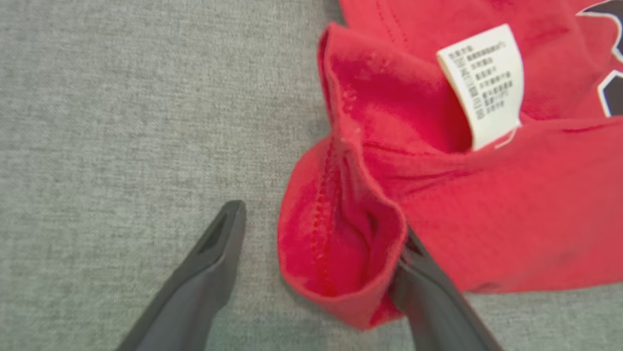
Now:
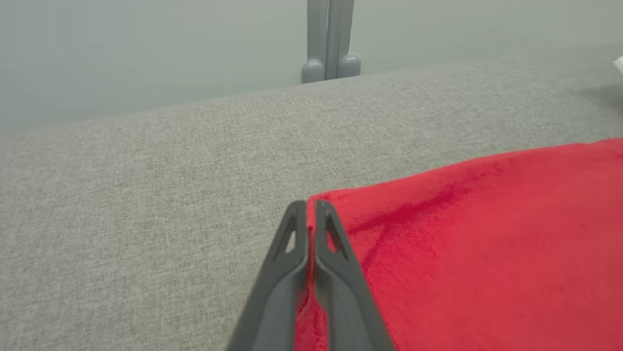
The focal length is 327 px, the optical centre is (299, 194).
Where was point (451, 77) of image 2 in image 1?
out of view
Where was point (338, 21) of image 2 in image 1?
out of view
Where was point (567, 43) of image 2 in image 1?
out of view
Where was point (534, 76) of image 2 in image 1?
out of view
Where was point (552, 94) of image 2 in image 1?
out of view
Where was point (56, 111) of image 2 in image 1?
out of view
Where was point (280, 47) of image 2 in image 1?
out of view
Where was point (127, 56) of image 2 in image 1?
out of view
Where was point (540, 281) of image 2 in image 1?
out of view
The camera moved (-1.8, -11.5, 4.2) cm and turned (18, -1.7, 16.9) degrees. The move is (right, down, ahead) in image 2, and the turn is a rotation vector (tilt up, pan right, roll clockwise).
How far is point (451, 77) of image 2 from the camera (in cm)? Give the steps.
Same point in image 1: out of view, so can't triangulate
Depth ≈ 26.6 cm
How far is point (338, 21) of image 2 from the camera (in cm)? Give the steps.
Same point in image 1: out of view, so can't triangulate
Depth ≈ 51.6 cm
